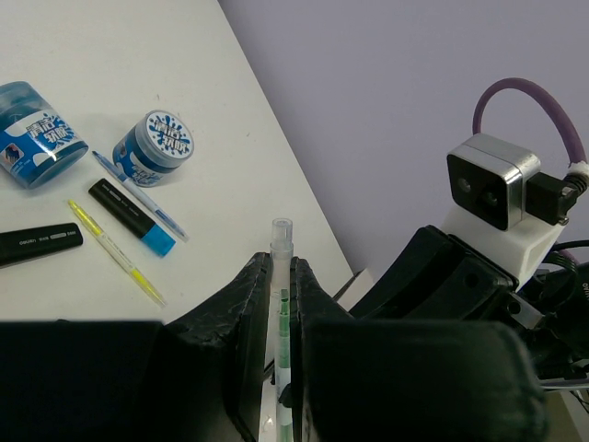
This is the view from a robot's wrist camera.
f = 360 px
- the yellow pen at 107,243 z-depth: 36.5 cm
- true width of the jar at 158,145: 8.6 cm
